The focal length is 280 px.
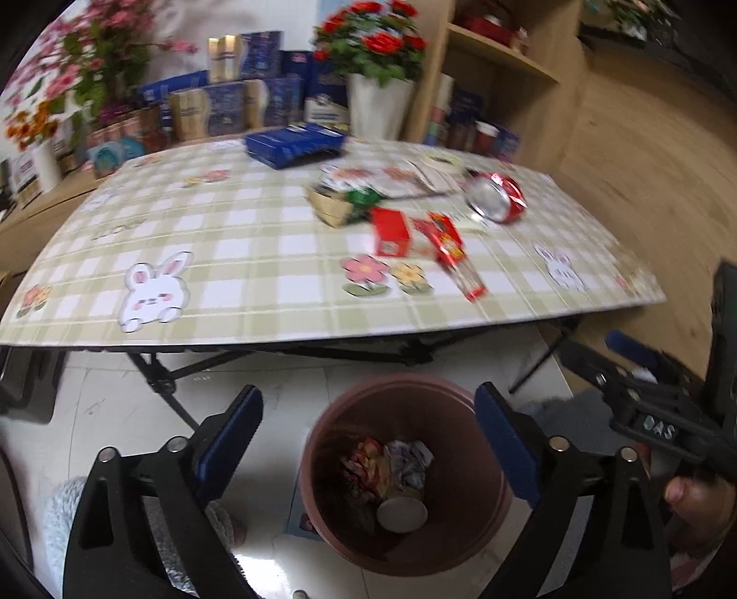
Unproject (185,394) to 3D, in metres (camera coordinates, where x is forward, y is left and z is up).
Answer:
(0.604, 0.470, -0.229)

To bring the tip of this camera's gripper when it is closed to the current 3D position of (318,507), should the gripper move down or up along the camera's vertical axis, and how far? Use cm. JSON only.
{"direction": "down", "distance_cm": 17.4}

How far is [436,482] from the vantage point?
0.433 metres

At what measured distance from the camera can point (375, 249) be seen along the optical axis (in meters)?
0.273

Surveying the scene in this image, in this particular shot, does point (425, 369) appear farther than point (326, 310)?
Yes

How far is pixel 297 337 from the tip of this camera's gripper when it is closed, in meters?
0.084

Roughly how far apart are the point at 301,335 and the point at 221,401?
1.863 ft

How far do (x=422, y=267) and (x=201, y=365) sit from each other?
30.7cm

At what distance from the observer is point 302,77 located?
2.136 feet

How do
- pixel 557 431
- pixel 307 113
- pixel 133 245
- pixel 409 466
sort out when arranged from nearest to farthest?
pixel 133 245
pixel 557 431
pixel 409 466
pixel 307 113

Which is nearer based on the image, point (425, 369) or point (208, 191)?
point (208, 191)

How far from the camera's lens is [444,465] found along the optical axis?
0.429m

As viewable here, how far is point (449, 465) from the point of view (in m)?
0.418

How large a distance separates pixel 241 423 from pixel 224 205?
0.309 metres

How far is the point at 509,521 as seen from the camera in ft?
1.627

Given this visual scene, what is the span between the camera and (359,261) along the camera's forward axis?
0.264m

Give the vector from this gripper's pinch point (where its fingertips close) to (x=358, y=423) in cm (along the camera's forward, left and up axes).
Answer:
(27.2, 1.2, -14.1)

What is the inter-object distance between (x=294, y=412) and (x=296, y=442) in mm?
79

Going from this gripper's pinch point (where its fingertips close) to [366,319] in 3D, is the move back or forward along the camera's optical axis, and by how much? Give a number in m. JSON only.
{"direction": "forward", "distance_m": 0.088}

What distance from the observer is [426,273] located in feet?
0.878

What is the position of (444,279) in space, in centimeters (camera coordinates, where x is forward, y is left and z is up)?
(26.6, -7.5, 2.6)

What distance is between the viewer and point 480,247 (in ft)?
1.044

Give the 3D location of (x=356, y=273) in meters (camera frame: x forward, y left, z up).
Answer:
(0.252, 0.009, 0.029)

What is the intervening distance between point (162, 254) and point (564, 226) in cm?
65.7

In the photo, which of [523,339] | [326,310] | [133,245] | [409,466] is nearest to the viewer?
[326,310]

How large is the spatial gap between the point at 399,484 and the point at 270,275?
42.5cm

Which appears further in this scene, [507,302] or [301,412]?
[301,412]
